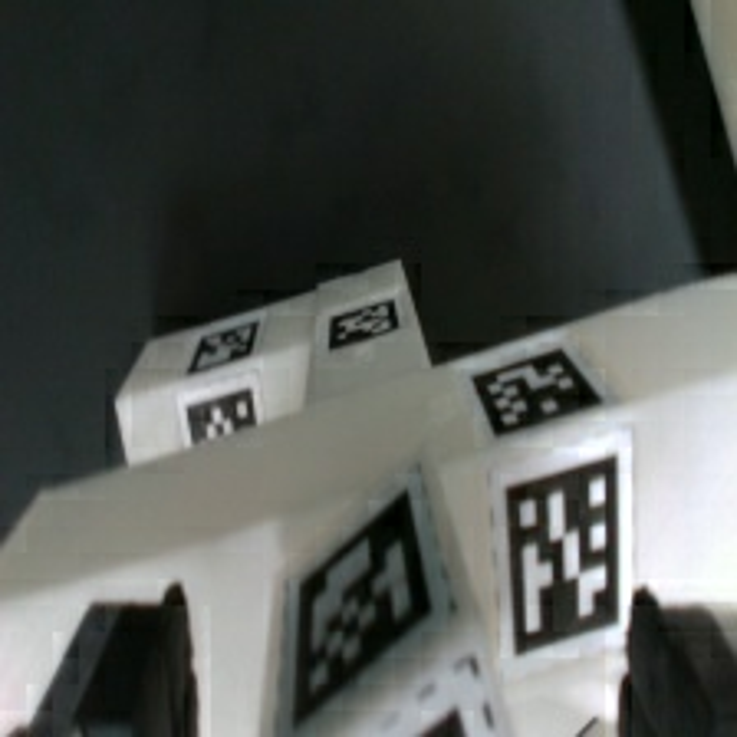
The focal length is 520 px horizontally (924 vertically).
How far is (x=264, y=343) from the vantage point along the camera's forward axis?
0.587 ft

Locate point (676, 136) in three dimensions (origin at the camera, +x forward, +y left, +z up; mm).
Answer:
(188, -109, 46)

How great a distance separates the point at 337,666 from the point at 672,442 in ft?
0.237

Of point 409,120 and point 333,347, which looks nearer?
point 333,347

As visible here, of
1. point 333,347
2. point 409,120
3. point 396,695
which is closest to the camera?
point 396,695

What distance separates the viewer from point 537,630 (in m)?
0.109

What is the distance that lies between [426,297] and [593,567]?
96 mm

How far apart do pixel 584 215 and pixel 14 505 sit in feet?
0.723

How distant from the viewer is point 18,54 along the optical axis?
16.8 cm

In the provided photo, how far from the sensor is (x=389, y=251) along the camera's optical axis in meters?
0.187

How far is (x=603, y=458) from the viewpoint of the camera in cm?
10.4

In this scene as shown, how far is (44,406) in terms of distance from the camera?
7.50 inches

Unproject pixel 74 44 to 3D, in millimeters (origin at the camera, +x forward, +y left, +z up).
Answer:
(169, 97, 58)

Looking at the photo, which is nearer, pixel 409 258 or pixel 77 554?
pixel 77 554

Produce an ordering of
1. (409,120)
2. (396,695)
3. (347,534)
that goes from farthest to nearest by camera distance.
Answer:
(409,120) > (347,534) > (396,695)

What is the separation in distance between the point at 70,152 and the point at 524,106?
154 millimetres

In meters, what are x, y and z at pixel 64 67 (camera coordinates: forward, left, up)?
(0.170, 0.101, 0.054)

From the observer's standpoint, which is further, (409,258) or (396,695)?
(409,258)

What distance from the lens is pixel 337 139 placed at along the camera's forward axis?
0.179m

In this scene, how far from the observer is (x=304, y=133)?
0.178 metres

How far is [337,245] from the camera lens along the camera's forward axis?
0.609 ft

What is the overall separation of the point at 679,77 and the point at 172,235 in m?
0.181

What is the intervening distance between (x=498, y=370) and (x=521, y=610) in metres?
0.032
